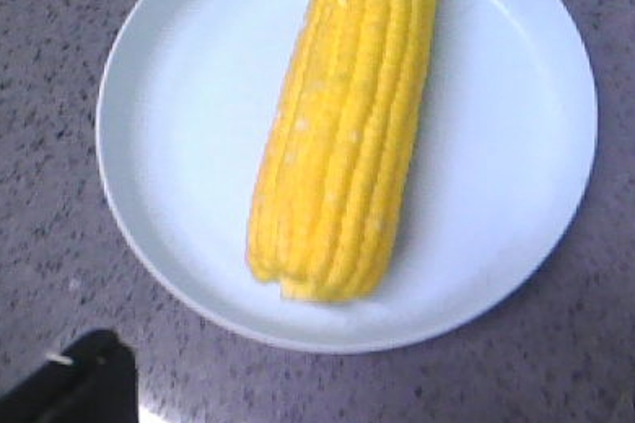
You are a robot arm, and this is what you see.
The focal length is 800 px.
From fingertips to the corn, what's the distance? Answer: 16.0 centimeters
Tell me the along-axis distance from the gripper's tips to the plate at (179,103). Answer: 20.8 centimeters
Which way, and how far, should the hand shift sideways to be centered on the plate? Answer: Left: 8.3 centimeters
